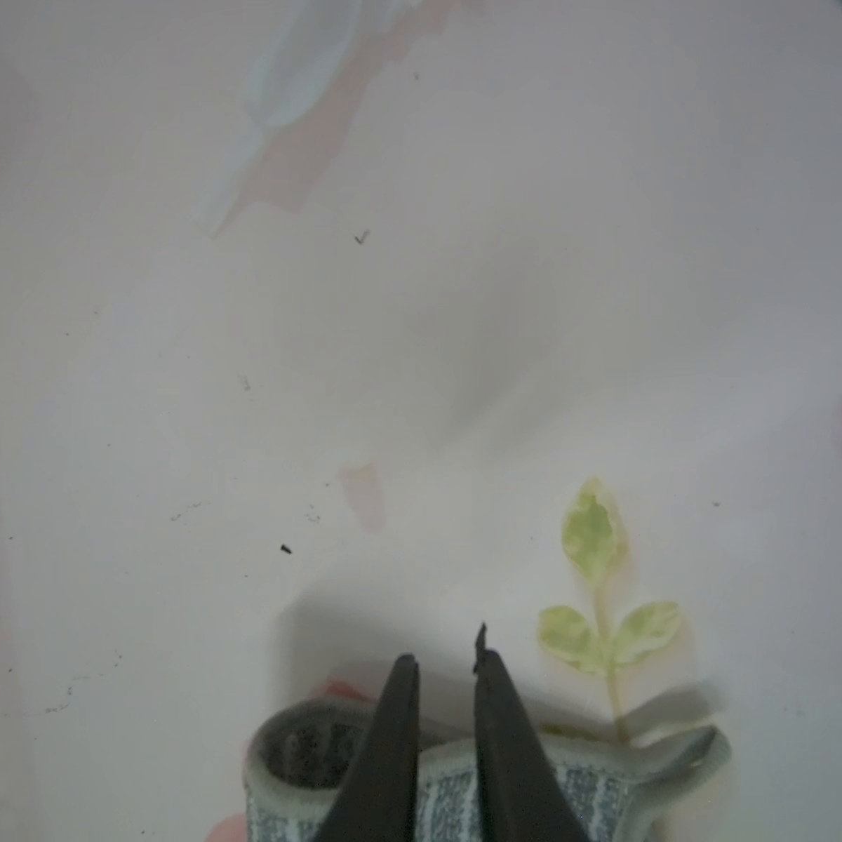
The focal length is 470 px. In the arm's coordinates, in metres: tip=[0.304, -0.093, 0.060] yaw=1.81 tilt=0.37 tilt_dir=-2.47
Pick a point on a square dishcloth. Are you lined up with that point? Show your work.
Square dishcloth: pixel (599, 795)
Where the gripper would land: (471, 572)
Gap right in the image: about 0.039 m
Gap up in the image: about -0.057 m
Image right, in the arm's axes = (cos(yaw), sin(yaw)) = (cos(1.81), sin(1.81)) = (-0.237, 0.972)
Image up, in the arm's axes = (-sin(yaw), cos(yaw)) = (-0.972, -0.237)
Move = gap right * image right + gap up * image up = 0.039 * (-0.237, 0.972) + (-0.057) * (-0.972, -0.237) = (0.046, 0.051) m
Goal = tip + move = (0.304, -0.093) + (0.046, 0.051) = (0.350, -0.042) m
Distance to move = sqrt(0.046^2 + 0.051^2) = 0.069 m
Lined up (within 0.02 m)? 0.069 >= 0.02, so no
